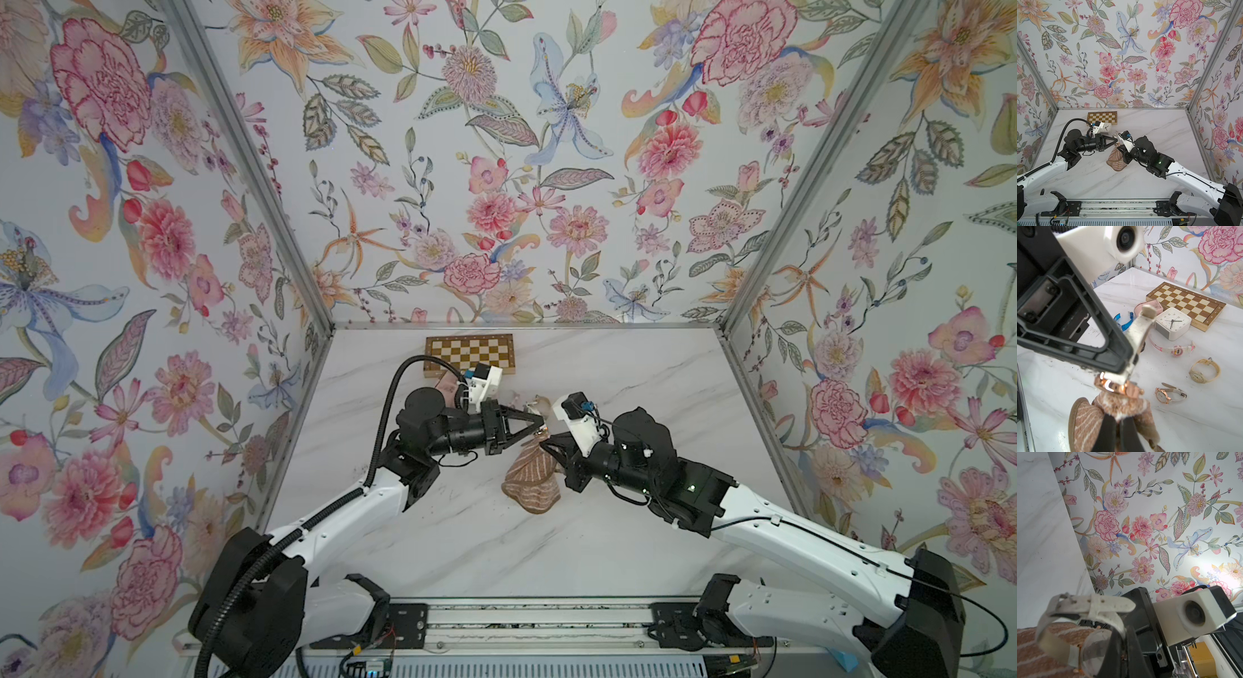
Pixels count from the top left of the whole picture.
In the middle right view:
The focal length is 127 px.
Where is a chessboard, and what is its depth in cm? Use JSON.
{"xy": [1186, 303], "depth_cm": 45.3}
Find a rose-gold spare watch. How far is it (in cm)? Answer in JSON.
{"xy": [1169, 394], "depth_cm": 30.8}
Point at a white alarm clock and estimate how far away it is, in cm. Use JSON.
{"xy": [1172, 322], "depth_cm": 40.1}
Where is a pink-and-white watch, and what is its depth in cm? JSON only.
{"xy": [1177, 350], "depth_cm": 35.6}
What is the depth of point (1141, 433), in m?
0.08
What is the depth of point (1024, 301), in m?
0.07
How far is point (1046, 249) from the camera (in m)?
0.07
